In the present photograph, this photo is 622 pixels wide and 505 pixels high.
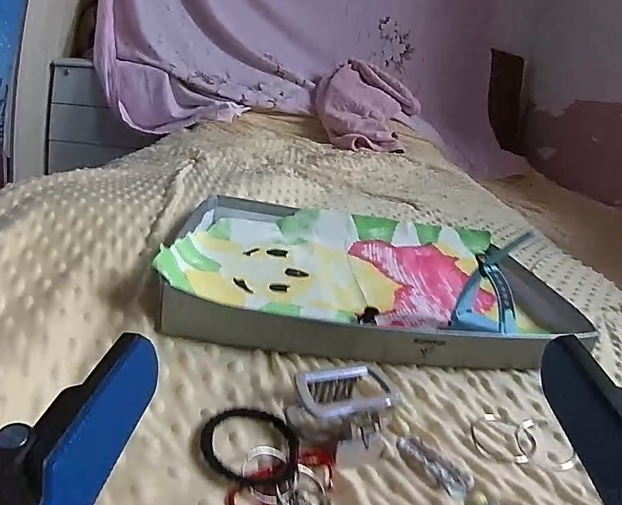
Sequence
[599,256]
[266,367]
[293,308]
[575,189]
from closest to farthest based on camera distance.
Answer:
1. [266,367]
2. [293,308]
3. [599,256]
4. [575,189]

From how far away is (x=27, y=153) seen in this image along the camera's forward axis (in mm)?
1288

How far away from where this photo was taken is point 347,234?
528mm

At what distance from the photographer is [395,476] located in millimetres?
231

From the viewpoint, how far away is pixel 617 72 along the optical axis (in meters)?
1.306

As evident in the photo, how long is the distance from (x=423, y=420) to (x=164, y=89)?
1.369m

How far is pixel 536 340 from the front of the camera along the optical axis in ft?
1.030

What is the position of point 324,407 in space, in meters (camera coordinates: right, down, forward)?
(0.006, 0.083, 0.237)

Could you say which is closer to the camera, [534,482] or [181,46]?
[534,482]

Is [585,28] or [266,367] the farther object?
[585,28]

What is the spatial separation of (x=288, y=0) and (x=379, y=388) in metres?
1.758

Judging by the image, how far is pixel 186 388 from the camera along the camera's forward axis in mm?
257

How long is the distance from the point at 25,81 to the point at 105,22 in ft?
1.171

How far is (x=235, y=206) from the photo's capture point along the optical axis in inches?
20.41

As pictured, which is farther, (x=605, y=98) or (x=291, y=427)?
(x=605, y=98)

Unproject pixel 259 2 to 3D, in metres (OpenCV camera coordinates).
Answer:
(-0.215, -0.961, 1.604)

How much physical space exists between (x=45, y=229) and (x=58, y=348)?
0.535ft

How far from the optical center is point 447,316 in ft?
1.329

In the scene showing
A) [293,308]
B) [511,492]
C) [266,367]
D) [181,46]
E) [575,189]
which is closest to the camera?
[511,492]

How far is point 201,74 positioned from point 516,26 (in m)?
1.446

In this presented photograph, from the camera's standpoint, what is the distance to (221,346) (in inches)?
11.94

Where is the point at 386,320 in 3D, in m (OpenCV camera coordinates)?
(0.062, 0.057, 0.376)

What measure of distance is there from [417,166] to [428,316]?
2.823 ft
